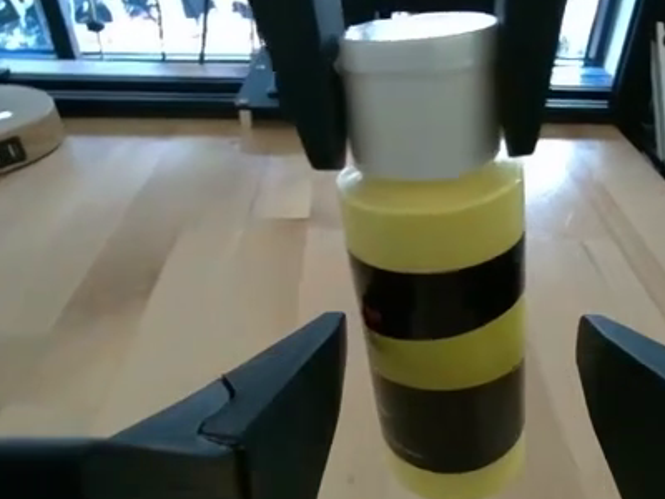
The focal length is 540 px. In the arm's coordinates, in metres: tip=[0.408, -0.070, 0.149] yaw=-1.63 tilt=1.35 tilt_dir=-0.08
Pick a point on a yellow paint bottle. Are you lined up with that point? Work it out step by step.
Yellow paint bottle: pixel (429, 187)
Spot straight below the gripper: (460, 337)
Offset right in the picture ≈ -0.009 m
Offset up in the picture ≈ -0.010 m (measured parallel to the ground, though from here the point appears above the landing spot)
Picture right, in the arm's axes = (cos(yaw), sin(yaw)) = (cos(-1.63), sin(-1.63)) = (-0.059, -0.998)
Picture up, in the arm's axes = (-sin(yaw), cos(yaw)) = (0.998, -0.059)
Move = offset right * picture right + offset up * picture up = -0.009 * (-0.059, -0.998) + (-0.010) * (0.998, -0.059) = (-0.009, 0.010) m
New position = tip + move = (0.408, -0.070) + (-0.009, 0.010) = (0.399, -0.060) m
Distance to move = sqrt((-0.009)^2 + 0.010^2) = 0.013 m
Lined up (within 0.02 m)? 0.013 < 0.02, so yes
